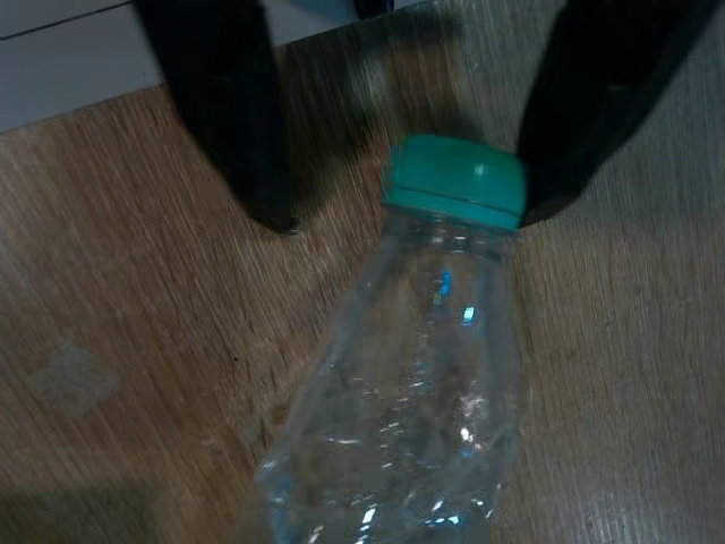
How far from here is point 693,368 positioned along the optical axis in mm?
143

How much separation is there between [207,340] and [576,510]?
5.26 inches

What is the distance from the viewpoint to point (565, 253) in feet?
0.407

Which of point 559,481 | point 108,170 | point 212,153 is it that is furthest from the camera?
point 559,481

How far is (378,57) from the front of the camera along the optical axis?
0.106 meters

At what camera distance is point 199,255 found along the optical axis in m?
0.115

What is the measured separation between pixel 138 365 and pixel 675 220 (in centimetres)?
15.6

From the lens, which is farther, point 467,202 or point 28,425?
point 28,425

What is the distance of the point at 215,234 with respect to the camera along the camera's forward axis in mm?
115

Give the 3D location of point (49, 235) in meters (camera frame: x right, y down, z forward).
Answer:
(-0.076, -0.011, 0.109)

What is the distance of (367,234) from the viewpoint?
11.7cm

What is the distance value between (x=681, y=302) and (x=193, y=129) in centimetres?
14.3

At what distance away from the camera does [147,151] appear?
0.106 m

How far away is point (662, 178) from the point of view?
0.403 feet

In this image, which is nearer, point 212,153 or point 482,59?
point 212,153

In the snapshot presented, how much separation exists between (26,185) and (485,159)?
104mm

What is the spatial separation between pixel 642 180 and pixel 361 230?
0.258ft

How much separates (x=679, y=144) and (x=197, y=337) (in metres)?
0.140

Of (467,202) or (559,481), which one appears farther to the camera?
(559,481)

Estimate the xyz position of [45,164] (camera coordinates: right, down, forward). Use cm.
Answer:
(-7.4, -2.7, 10.4)

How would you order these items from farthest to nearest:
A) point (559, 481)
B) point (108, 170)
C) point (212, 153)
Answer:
point (559, 481)
point (108, 170)
point (212, 153)

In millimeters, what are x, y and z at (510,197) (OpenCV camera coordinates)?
(29, -16, 88)

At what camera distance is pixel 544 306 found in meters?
0.127
